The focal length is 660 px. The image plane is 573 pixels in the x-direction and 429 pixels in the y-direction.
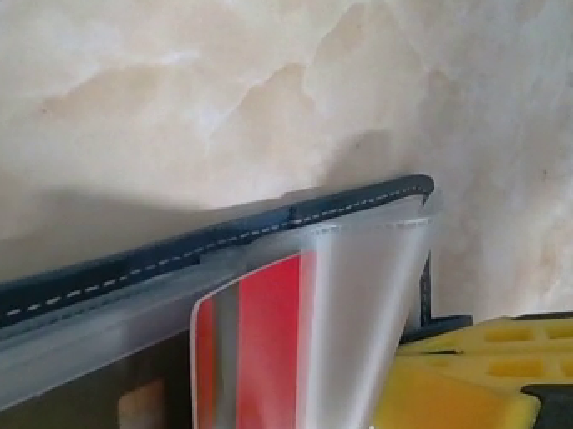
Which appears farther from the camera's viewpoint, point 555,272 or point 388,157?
point 555,272

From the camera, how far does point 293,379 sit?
122mm

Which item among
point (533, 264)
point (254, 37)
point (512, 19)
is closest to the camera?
point (254, 37)

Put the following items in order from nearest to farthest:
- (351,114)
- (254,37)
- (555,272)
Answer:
(254,37) → (351,114) → (555,272)

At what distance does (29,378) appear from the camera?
0.072m

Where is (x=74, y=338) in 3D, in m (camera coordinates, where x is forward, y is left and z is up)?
(0.079, 0.026, -0.015)

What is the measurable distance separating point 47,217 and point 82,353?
0.020 m

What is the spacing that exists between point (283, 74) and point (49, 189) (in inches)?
2.11

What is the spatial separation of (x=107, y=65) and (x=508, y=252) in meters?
0.175

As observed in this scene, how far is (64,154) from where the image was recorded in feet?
0.289

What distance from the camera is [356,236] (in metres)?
0.133

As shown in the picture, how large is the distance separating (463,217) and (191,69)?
0.116 m

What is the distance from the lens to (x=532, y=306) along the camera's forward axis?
0.855 feet

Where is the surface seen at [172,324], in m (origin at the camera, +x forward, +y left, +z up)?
(0.092, 0.016, -0.016)

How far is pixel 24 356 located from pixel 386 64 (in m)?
0.108

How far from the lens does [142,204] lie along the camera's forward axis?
0.100 m

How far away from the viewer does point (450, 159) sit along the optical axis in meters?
0.186

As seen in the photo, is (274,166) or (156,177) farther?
(274,166)

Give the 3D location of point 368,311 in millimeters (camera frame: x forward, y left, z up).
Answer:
(132, -16, -19)

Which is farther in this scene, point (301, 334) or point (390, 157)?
point (390, 157)

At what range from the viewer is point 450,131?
0.183 m

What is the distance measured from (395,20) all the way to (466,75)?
0.042 metres

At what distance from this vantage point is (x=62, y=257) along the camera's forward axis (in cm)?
8.9
